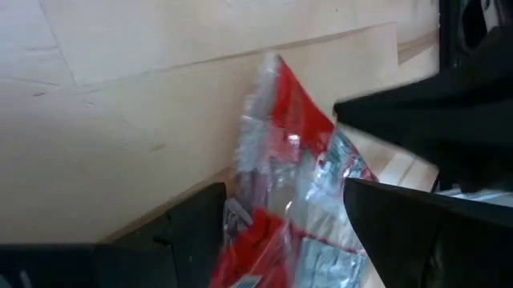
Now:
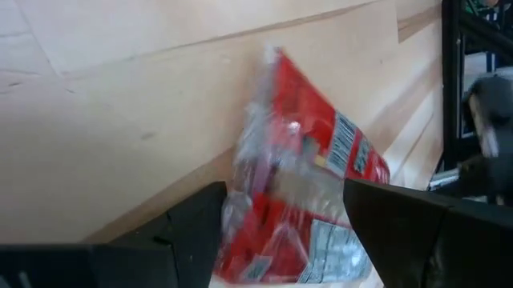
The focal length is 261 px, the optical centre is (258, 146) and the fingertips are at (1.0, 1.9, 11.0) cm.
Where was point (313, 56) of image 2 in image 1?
[315, 76]
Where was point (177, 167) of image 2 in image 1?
[182, 179]
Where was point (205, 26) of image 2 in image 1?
[215, 46]
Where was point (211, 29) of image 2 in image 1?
[220, 48]
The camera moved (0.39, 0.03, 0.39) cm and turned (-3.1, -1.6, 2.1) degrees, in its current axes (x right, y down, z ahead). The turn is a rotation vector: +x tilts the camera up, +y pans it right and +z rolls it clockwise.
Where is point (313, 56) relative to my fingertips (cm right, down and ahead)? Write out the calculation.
In image 1: (315, 76)
Lens distortion: small
Corrected for the turn = (315, 76) rotated by (3.1, 1.6, -2.1) degrees = (321, 58)
Shift in x = 321 - 313 = 8 px, too small to triangulate
Estimated depth ~ 15.0 cm
Right of the camera = (x - centre x) * depth / focal length = (313 - 258) * 15.0 / 261 = 3.2 cm
Down from the camera = (y - centre y) * depth / focal length = (56 - 146) * 15.0 / 261 = -5.2 cm
Offset = (right, down, depth) - fingertips = (3.2, -5.2, 15.0) - (1.0, 1.9, 11.0) = (2.2, -7.1, 4.0) cm
Between the fingers? no
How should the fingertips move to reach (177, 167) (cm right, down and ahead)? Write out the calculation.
In image 1: (182, 179)
Lens distortion: small
Corrected for the turn = (182, 179) rotated by (3.1, 1.6, -2.1) degrees = (191, 167)
Shift in x = 191 - 177 = 14 px
Pixels from centre = 191 - 258 = -67 px
Depth = (focal length * move right - pixels from centre * move ahead) / shift = (261 * 0.39 - (-67) * 0.39) / 14 = (101.79 - (-26.13)) / 14 = 127.92 / 14 = 9.1 cm
Right of the camera = (x - centre x) * depth / focal length = (177 - 258) * 9.1 / 261 = -2.8 cm
Down from the camera = (y - centre y) * depth / focal length = (167 - 146) * 9.1 / 261 = 0.7 cm
Offset = (right, down, depth) - fingertips = (-2.8, 0.7, 9.1) - (1.0, 1.9, 11.0) = (-3.8, -1.2, -1.9) cm
Between the fingers? maybe
